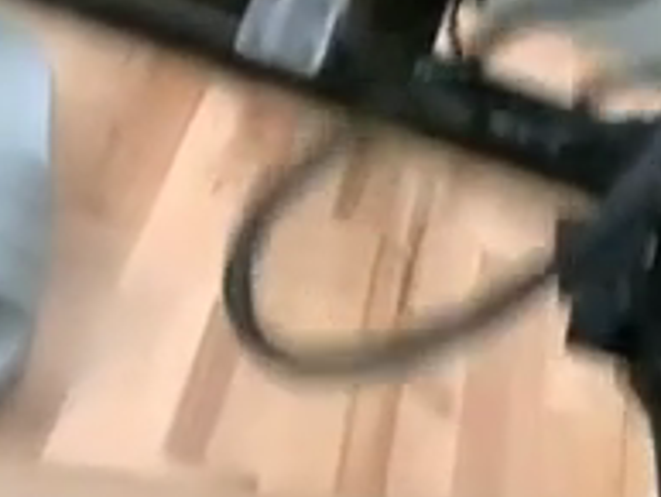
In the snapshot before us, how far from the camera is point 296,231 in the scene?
25.02 inches

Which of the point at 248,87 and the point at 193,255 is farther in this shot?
the point at 248,87

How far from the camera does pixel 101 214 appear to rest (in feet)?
2.00

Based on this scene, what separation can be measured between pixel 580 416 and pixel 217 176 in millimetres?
238

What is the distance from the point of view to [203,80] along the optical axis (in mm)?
704

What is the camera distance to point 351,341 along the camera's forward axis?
59.0 cm

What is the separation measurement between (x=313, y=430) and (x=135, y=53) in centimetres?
27.5

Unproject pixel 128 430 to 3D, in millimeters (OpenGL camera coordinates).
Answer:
(-85, -81, -522)

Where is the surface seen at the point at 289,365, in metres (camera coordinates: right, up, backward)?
(-0.018, -0.058, -0.567)

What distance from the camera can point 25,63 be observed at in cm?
62.8

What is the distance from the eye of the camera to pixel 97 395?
1.744 ft

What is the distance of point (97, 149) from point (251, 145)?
8.3 centimetres

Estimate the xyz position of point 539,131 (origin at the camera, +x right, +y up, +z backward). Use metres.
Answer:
(0.134, 0.076, -0.719)

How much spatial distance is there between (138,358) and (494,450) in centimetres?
17.4

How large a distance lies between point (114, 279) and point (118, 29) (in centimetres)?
19.6

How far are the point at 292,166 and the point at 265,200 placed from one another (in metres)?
0.04

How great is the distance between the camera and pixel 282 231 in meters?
0.63

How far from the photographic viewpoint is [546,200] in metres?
0.71

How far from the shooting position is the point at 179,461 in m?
0.52
